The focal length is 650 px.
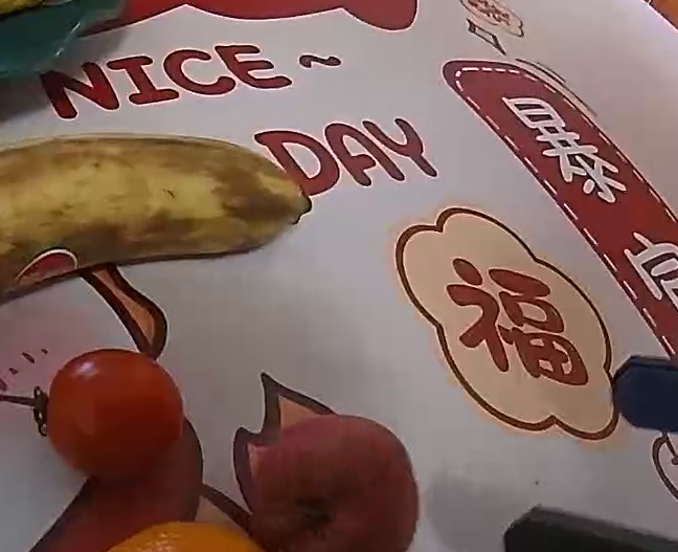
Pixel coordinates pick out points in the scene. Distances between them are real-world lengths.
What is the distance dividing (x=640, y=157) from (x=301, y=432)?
302 mm

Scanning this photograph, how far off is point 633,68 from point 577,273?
0.305 metres

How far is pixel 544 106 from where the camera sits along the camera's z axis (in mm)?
323

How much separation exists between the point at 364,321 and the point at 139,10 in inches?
6.82

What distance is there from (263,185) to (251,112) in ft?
0.243

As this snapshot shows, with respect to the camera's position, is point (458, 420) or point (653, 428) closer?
point (653, 428)

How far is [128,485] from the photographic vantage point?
128 millimetres

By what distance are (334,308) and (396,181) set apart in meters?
0.068

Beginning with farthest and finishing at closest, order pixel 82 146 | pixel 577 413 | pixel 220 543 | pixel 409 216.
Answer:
pixel 409 216
pixel 577 413
pixel 82 146
pixel 220 543

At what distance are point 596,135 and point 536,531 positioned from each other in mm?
276

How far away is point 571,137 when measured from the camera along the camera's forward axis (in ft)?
1.025

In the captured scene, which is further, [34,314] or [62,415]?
[34,314]

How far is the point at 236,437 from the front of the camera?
0.145 meters

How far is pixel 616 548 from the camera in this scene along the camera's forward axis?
9.5cm

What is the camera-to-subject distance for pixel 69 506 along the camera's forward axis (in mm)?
121

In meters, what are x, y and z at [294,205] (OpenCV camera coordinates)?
(-0.011, -0.019, 0.172)

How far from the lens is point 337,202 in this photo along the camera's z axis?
21.0cm

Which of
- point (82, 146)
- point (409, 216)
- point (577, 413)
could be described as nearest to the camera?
point (82, 146)

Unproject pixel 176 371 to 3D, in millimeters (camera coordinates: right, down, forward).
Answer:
(-39, 23, 151)

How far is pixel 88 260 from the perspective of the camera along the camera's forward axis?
147 mm

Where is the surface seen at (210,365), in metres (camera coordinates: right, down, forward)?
(-0.032, 0.022, 0.155)

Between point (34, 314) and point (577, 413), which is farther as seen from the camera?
point (577, 413)

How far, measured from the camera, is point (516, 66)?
1.131ft
